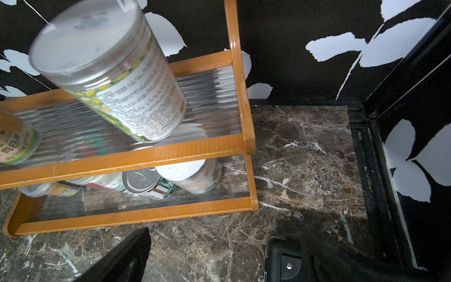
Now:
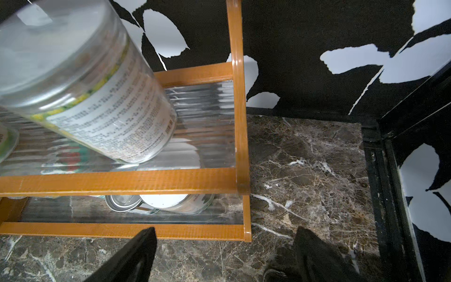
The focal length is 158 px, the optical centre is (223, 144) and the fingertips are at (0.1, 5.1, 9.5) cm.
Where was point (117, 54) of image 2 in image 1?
[147, 41]
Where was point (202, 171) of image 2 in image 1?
[214, 139]
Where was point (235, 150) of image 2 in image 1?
[240, 121]
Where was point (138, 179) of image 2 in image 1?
[160, 152]
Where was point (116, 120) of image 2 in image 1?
[145, 96]
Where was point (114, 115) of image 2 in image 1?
[144, 91]
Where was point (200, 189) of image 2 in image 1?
[215, 152]
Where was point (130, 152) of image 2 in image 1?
[153, 128]
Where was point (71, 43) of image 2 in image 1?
[115, 32]
